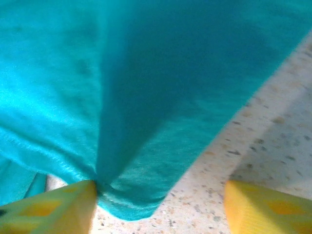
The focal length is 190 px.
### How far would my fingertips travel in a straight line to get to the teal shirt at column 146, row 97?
Measured at the fingertips, my distance to the teal shirt at column 146, row 97 is 0.045 m.

